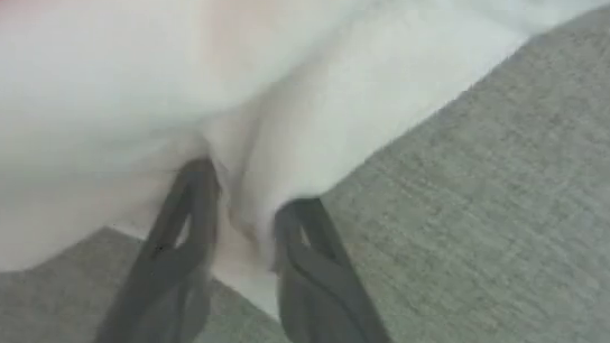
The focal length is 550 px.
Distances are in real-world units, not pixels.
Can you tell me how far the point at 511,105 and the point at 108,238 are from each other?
7.2 cm

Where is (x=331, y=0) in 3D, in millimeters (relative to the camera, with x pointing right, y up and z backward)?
(4, 25, -82)

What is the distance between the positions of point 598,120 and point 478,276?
0.03 meters

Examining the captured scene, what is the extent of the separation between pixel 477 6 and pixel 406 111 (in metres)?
0.02

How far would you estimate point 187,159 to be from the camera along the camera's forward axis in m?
0.09

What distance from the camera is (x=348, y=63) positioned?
0.292ft

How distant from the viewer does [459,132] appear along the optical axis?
95mm

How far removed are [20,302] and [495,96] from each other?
0.290 feet

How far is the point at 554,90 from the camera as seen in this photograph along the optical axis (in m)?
0.10

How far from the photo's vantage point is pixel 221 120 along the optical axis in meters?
0.09

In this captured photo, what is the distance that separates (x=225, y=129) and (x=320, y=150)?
0.02 m

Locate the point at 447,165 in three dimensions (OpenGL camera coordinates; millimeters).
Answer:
(24, 1, -97)

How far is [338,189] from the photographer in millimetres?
96

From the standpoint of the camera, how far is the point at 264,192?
9.1 cm

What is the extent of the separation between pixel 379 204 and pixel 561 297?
0.04m

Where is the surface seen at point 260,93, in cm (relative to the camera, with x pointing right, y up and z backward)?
(-0.7, 1.3, -8.9)

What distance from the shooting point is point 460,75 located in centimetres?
9.3

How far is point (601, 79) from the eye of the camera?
0.10 m
